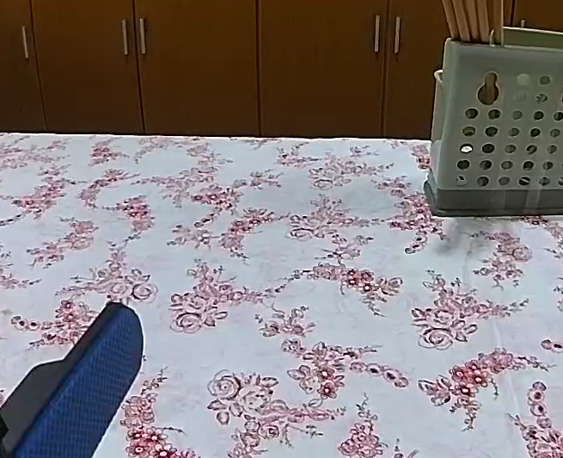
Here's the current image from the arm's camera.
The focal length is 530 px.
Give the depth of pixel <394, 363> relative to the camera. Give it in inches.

11.2 in.

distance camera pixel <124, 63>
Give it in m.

1.547 m.

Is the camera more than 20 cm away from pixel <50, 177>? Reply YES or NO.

YES.

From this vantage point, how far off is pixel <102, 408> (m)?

0.103 m.

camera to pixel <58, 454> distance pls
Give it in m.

0.084 m.

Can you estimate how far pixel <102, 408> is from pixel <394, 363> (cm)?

21.0 cm.

